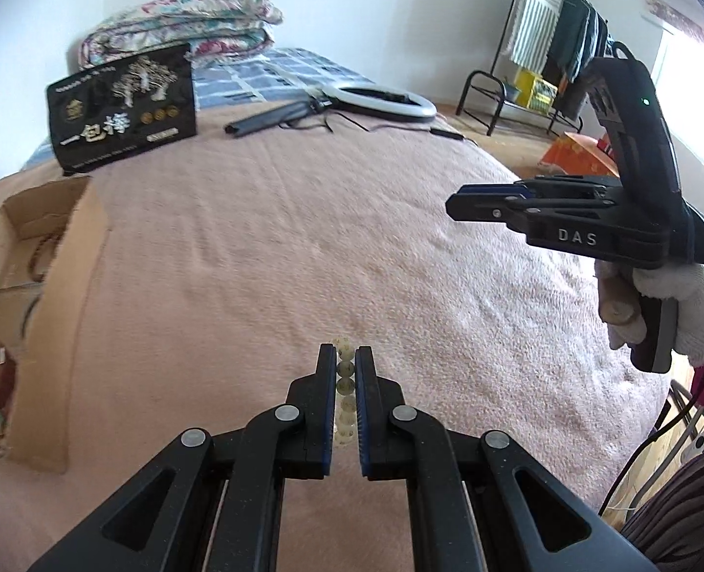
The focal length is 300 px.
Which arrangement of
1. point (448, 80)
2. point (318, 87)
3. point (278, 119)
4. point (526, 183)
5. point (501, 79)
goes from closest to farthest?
point (526, 183)
point (278, 119)
point (318, 87)
point (501, 79)
point (448, 80)

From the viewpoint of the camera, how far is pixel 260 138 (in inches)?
15.04

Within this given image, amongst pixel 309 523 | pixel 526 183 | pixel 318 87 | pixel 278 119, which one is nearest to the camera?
pixel 309 523

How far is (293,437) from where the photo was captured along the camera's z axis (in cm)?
7.3

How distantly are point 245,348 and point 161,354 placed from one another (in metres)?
0.061

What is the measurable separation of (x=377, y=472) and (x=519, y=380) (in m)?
0.191

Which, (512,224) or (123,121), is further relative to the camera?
(123,121)

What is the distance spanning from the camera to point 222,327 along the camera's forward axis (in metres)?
0.195

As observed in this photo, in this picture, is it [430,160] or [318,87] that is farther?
[318,87]

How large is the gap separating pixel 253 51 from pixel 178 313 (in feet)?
3.543

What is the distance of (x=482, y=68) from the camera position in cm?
167.0

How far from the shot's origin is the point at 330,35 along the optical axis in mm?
1203

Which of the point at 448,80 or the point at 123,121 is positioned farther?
the point at 448,80

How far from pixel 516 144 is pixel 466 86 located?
19.88 inches

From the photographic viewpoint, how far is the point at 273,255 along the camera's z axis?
24.4 cm

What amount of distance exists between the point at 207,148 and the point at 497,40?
2.368 metres

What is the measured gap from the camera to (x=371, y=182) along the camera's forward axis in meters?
0.339

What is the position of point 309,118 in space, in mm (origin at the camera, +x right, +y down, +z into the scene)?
(-71, -283, 450)

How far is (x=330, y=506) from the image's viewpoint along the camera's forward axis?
0.449 feet

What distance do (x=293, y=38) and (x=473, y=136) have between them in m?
1.137

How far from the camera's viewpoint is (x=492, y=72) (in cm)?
135.7

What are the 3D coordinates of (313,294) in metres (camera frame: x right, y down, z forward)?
(-0.029, 0.006, 0.226)

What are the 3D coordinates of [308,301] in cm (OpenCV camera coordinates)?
(-3.2, 1.1, 22.2)
